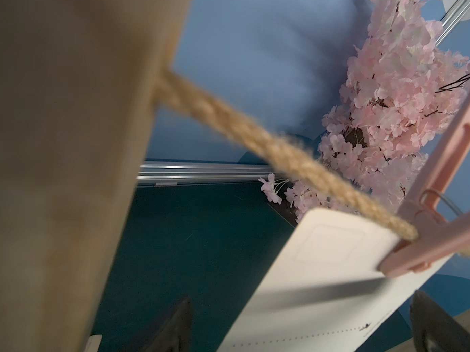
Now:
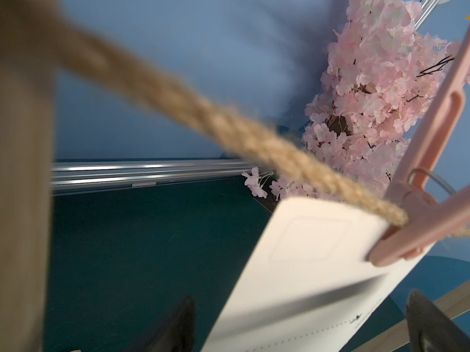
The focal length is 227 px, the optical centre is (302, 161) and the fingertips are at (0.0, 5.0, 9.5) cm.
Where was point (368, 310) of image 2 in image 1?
[377, 320]
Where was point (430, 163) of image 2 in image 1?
[442, 186]
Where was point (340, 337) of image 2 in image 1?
[349, 344]
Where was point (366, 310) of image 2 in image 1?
[375, 320]
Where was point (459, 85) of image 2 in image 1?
out of view
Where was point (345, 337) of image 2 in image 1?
[353, 345]
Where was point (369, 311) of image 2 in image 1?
[378, 321]
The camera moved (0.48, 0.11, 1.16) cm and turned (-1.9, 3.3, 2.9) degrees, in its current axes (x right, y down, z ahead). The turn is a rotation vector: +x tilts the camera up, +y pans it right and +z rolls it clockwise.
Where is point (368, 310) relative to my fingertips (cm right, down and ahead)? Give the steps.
In image 1: (377, 320)
Lens distortion: small
With the camera's turn undone = (377, 320) rotated by (1.9, -3.3, -2.9) degrees = (369, 303)
Parallax in y = 303 − 310 = -7 px, too small to triangulate
Depth by eye ≈ 12.6 cm
Right of the camera ≈ 3.7 cm
Down from the camera ≈ 7.7 cm
From the fingertips = (right, down, depth) − fingertips = (3.7, 7.7, 12.6) − (0.0, 5.0, 9.5) = (3.7, 2.7, 3.1) cm
Between the fingers? no
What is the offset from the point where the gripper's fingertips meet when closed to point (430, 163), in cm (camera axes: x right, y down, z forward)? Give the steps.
In image 1: (442, 186)
Lens distortion: small
With the camera's turn undone = (442, 186) rotated by (1.9, -3.3, -2.9) degrees = (425, 171)
Parallax in y = 171 − 163 = 8 px, too small to triangulate
Depth by eye ≈ 8.7 cm
Right of the camera = (x − centre x) × depth ÷ focal length = (430 − 302) × 8.7 ÷ 227 = 4.9 cm
Down from the camera = (y − centre y) × depth ÷ focal length = (163 − 161) × 8.7 ÷ 227 = 0.1 cm
From the fingertips = (right, down, depth) − fingertips = (4.9, 0.1, 8.7) − (0.0, 5.0, 9.5) = (4.9, -4.9, -0.8) cm
Between the fingers? no
